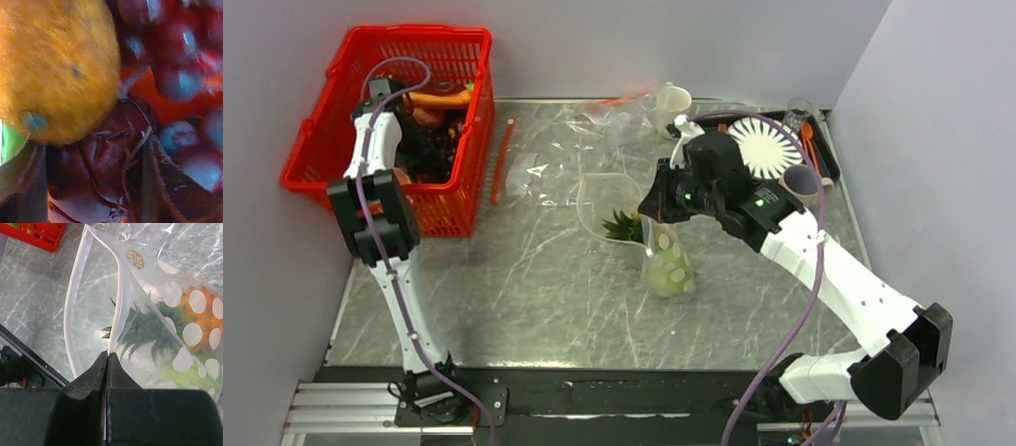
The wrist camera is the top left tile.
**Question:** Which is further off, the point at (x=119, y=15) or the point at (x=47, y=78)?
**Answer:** point at (x=119, y=15)

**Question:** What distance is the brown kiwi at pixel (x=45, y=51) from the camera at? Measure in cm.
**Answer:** 10.2

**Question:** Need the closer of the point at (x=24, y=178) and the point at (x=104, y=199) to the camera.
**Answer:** point at (x=24, y=178)

